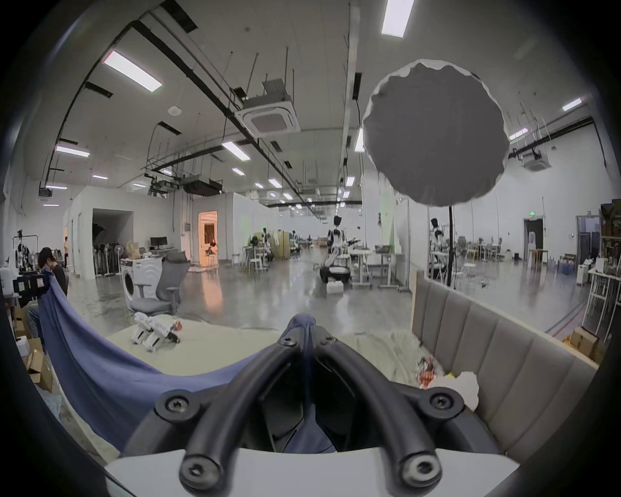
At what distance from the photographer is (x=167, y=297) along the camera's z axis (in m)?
1.75

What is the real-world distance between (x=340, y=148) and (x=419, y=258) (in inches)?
235.14

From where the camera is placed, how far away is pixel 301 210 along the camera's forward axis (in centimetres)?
780.5

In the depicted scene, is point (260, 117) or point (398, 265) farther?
point (398, 265)

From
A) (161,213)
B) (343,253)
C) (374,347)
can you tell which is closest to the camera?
(374,347)

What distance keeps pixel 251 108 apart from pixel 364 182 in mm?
4365

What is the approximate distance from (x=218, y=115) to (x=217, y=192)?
3291 millimetres

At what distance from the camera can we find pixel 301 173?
8148 millimetres

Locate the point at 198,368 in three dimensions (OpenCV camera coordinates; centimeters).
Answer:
(-54.8, 58.2, 65.9)

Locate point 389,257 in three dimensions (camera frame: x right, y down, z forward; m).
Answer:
(1.740, 0.195, 3.838)

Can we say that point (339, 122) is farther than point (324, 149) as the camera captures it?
No

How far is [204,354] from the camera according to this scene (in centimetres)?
78.8

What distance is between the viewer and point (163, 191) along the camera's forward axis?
5796 millimetres

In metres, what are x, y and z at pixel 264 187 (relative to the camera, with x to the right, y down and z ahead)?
(-2.067, -2.691, 7.664)

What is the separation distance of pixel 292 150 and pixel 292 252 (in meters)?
4.41

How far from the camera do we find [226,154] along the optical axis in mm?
6400

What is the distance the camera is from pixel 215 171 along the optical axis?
6.81 metres

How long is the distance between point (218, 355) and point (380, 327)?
183.8 cm

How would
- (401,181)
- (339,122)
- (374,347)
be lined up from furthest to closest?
(339,122), (401,181), (374,347)

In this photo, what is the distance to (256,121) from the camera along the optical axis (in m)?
2.80

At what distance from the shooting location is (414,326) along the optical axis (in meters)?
0.95

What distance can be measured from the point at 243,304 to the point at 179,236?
18.584ft

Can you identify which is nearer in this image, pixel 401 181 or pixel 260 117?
pixel 401 181
